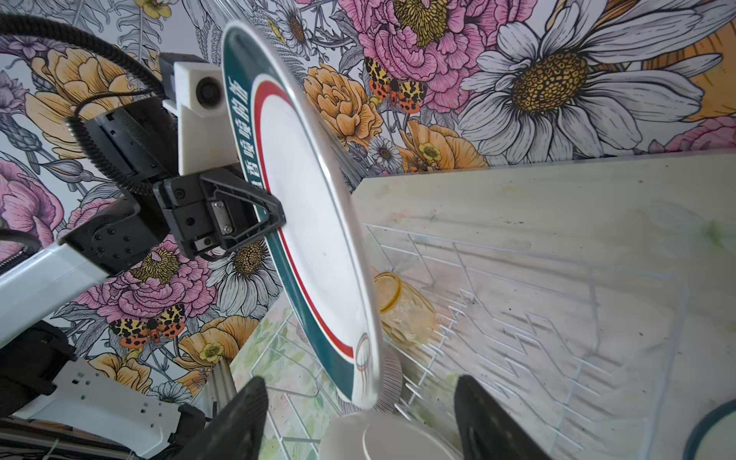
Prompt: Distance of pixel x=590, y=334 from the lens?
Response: Estimated at 11.5 in.

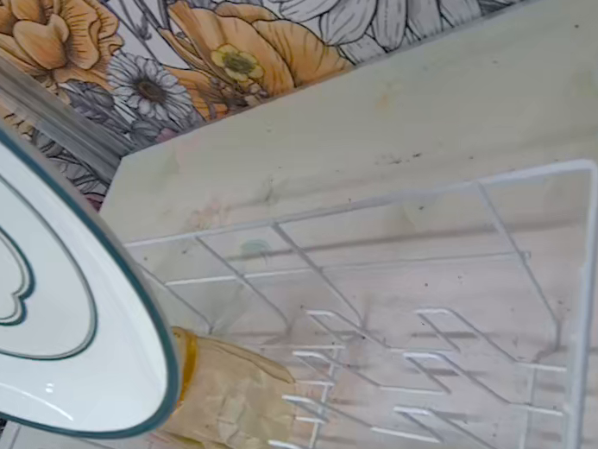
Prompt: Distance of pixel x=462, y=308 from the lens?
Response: Estimated at 15.1 in.

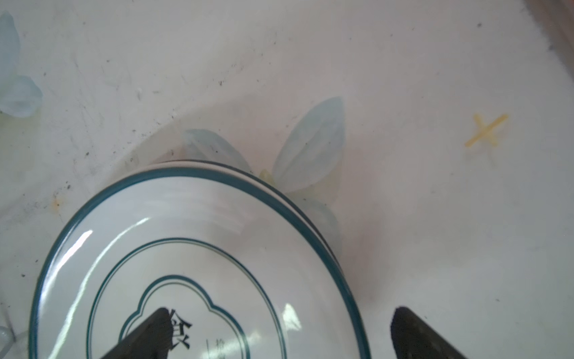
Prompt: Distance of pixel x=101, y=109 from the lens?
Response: Estimated at 6.3 in.

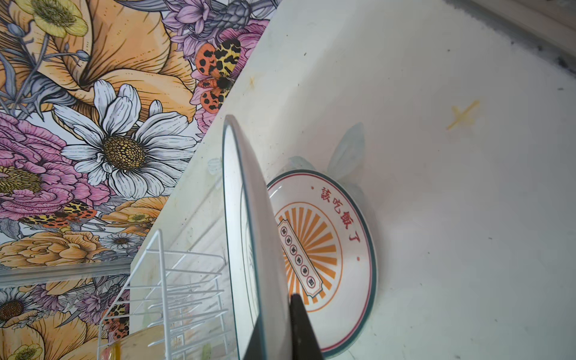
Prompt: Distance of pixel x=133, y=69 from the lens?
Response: Estimated at 13.7 in.

